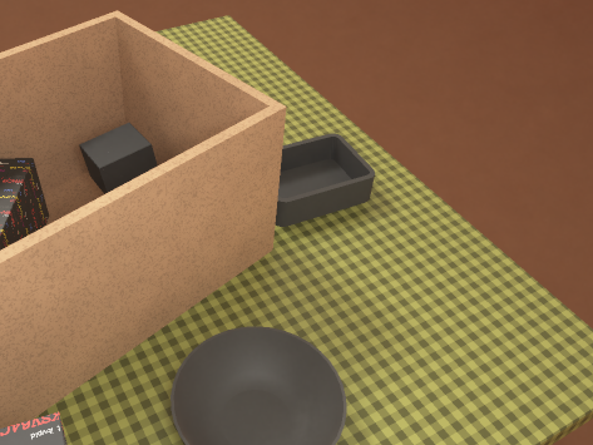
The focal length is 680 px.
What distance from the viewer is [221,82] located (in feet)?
2.512

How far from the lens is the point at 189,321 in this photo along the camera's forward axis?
783mm

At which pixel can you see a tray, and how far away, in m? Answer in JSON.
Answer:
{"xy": [317, 172], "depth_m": 1.000}

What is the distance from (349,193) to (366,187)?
0.028m

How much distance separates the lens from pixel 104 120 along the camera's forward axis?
93.0 cm

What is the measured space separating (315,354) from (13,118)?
0.463m

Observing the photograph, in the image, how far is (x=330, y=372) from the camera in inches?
27.57

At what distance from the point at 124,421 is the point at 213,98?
14.59 inches

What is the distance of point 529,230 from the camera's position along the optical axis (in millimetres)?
2008

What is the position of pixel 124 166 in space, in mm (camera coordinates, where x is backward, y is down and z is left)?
(-804, -68, 206)

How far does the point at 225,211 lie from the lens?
0.745m

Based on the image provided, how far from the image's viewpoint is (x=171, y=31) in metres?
1.281

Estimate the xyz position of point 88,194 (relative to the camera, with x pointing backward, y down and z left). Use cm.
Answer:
(-92.0, -3.8, 28.7)

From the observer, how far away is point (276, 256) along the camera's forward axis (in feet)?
2.862

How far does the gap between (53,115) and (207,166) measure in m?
0.299
